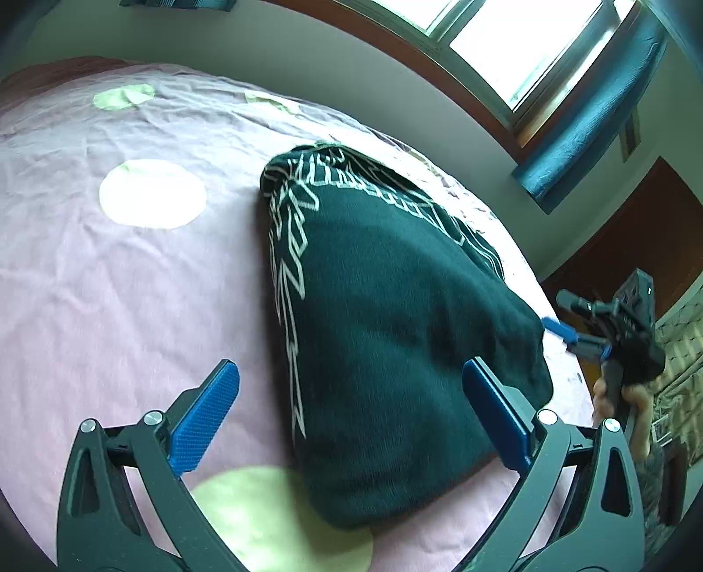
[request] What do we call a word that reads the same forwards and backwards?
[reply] A word that reads the same in both directions is called a palindrome.
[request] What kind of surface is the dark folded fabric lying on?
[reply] It is lying on a bed covered with a pale pink sheet that has large light-coloured spots.
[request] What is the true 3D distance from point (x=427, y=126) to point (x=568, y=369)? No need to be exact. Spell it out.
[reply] seventy-eight centimetres
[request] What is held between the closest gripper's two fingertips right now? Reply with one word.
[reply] Nothing
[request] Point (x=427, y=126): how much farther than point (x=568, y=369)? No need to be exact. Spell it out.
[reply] twenty-seven centimetres
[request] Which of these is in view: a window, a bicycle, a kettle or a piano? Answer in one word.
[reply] Window
